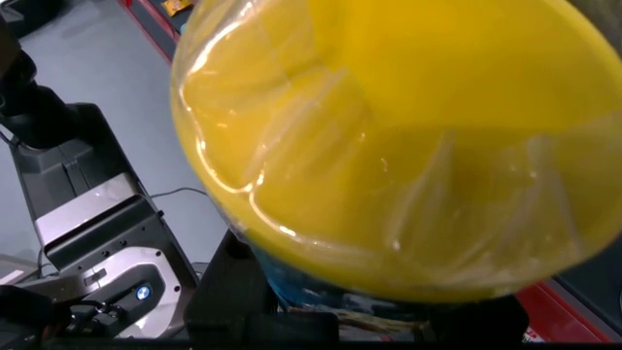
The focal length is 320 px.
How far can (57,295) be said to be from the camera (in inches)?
16.31

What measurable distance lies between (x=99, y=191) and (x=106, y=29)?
2.123m

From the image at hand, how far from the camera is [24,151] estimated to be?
1.734 feet

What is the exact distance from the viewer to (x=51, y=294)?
0.410 m

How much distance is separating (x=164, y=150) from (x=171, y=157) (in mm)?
67

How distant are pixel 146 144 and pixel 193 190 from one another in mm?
410

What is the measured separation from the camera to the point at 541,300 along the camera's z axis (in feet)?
0.769

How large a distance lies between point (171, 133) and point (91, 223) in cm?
121.4

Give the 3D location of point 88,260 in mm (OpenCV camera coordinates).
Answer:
(-319, 120, 461)

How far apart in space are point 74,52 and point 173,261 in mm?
2237

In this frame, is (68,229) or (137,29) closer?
(68,229)

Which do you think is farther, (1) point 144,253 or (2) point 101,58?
(2) point 101,58

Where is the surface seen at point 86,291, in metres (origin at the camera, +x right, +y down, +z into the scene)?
(-0.303, 0.155, 0.432)

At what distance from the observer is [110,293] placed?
1.420 feet

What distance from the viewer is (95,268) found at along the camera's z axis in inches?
17.71

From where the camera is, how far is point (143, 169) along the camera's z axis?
1.521m

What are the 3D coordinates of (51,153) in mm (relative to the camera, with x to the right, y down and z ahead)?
(-426, -39, 526)

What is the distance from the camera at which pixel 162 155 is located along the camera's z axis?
5.049ft

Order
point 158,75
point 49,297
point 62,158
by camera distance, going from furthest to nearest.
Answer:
point 158,75 → point 62,158 → point 49,297

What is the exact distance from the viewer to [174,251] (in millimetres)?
463

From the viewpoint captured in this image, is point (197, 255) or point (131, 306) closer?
point (131, 306)

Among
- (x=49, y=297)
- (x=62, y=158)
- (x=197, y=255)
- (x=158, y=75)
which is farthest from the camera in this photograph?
(x=158, y=75)

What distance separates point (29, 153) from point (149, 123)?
3.928 feet
